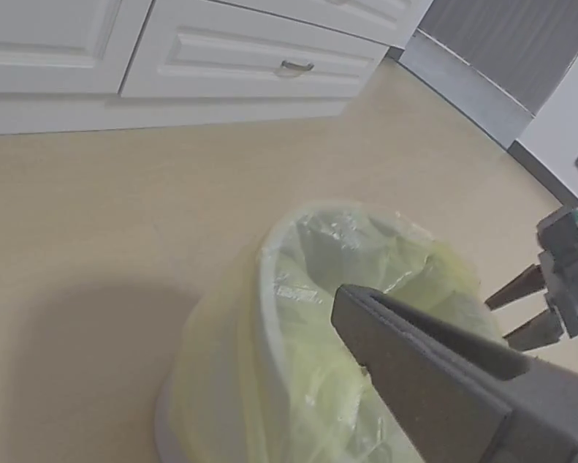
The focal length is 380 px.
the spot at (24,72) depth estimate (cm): 37
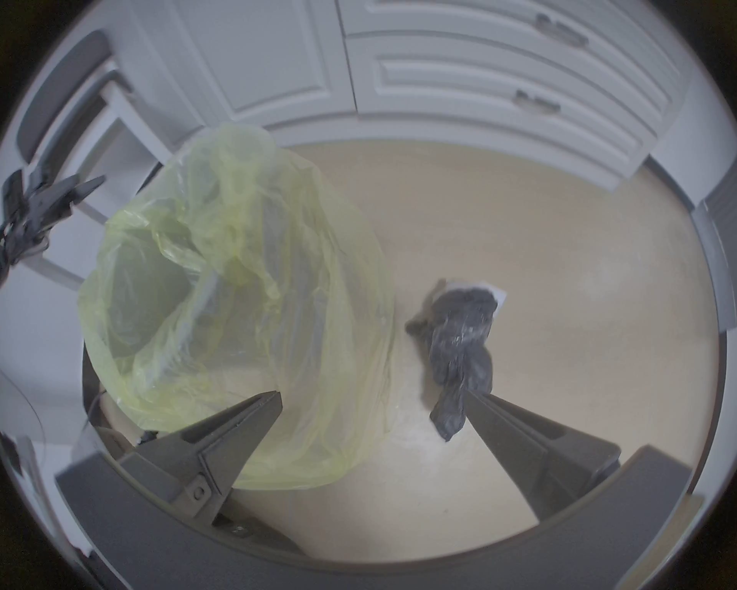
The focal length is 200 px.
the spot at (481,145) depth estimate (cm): 39
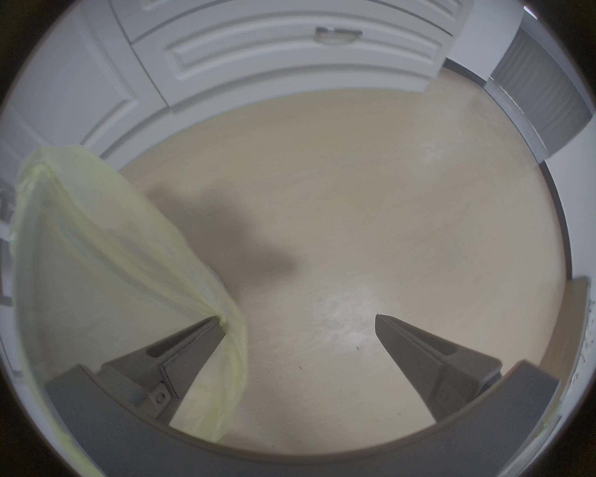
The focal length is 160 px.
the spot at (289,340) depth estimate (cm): 21
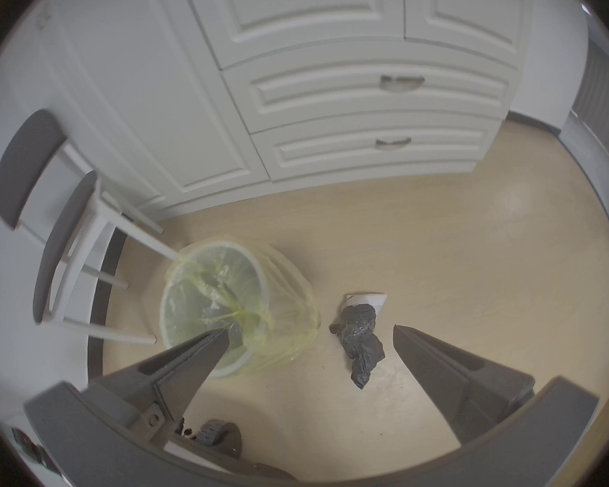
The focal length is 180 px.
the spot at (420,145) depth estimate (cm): 45
